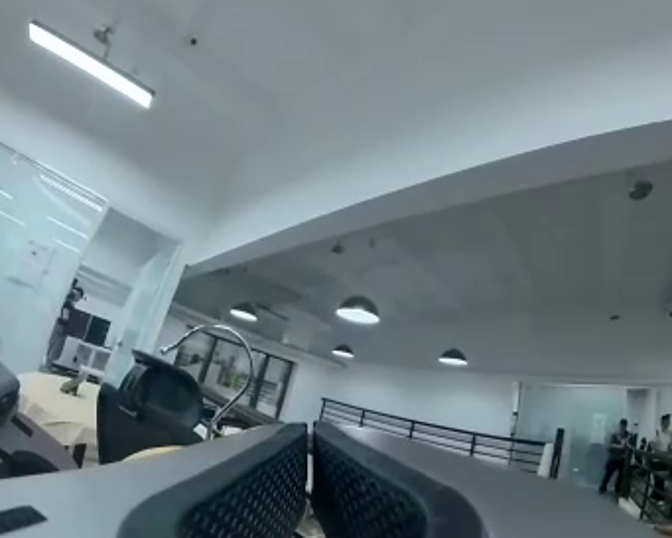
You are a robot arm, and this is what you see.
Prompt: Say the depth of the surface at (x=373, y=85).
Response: That's 6.7 feet.

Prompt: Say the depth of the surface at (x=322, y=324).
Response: That's 20.2 feet.

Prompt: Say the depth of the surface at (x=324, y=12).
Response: That's 6.4 feet.

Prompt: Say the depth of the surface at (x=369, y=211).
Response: That's 5.2 feet.

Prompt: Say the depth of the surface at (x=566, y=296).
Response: That's 14.1 feet.

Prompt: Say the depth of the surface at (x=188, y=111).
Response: That's 9.8 feet.

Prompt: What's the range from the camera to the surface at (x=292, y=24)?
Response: It's roughly 6.8 feet from the lens.

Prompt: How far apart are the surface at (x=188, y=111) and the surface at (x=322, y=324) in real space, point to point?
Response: The distance is about 15.0 feet.

